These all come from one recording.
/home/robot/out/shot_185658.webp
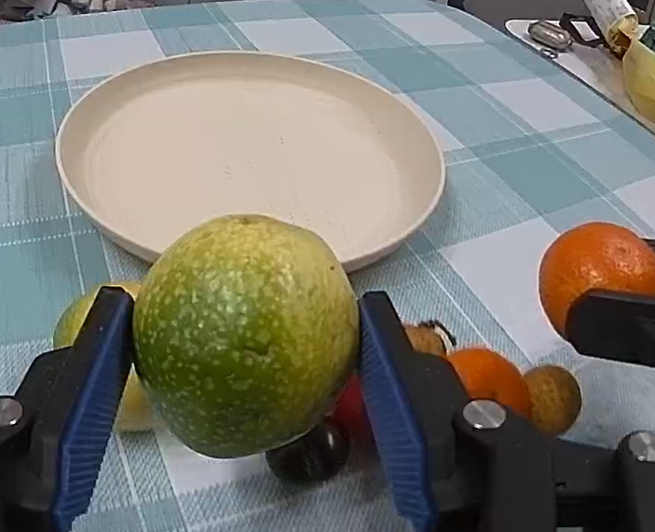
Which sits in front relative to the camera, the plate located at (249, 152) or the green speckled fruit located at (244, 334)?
green speckled fruit

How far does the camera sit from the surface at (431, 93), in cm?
40.6

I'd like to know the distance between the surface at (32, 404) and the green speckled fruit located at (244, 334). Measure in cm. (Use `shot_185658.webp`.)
3.8

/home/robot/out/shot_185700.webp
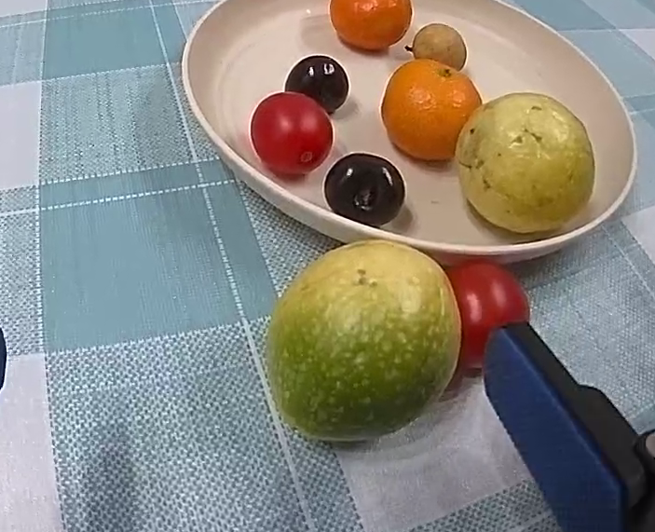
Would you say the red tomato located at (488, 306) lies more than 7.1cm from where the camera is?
yes

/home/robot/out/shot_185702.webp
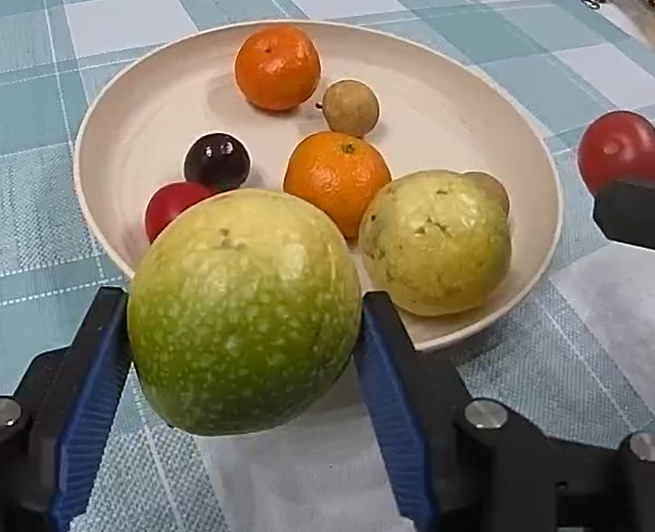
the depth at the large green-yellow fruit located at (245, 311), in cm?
9.6

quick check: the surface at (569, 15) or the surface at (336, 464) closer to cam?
surface at (336, 464)

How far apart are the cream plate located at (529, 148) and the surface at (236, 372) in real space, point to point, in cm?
19.3

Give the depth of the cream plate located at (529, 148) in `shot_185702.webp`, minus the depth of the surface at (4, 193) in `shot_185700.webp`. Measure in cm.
5.6

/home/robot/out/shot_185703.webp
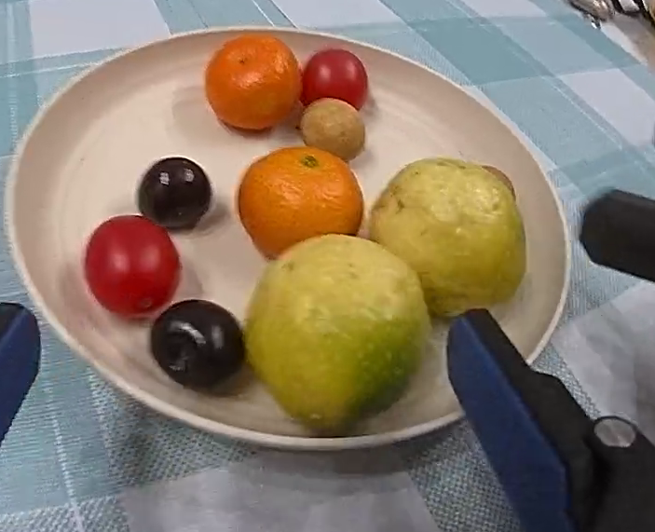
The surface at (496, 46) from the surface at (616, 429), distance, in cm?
32.2

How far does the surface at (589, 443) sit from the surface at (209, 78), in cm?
19.5

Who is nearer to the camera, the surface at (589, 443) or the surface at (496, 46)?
surface at (589, 443)

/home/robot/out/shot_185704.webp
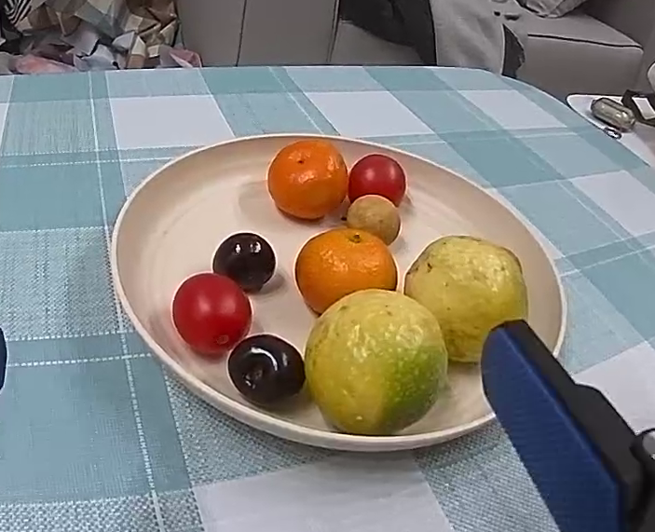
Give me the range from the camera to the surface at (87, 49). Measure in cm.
129.7

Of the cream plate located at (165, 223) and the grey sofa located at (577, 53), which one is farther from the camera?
grey sofa

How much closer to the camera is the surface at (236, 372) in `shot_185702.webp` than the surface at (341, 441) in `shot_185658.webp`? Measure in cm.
8.1

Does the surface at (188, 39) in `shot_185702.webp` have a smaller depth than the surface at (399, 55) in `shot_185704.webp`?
yes

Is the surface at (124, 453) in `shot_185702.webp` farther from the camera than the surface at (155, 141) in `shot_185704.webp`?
no

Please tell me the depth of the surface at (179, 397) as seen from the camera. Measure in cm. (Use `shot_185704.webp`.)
20.1

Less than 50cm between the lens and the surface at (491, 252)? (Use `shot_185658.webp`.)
yes

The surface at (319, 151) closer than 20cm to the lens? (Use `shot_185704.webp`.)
no

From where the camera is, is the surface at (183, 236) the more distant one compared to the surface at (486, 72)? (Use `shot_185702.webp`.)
no

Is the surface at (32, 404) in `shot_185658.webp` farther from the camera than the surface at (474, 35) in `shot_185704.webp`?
no

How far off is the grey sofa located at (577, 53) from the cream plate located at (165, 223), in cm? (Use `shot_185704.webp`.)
127.0

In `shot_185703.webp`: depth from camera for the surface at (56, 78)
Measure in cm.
24.2

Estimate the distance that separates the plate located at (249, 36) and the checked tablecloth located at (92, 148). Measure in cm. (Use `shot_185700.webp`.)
9.6

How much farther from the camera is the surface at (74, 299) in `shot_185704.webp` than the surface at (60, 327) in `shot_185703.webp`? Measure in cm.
9.1

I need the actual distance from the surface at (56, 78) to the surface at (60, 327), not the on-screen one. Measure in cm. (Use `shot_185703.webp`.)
16.4

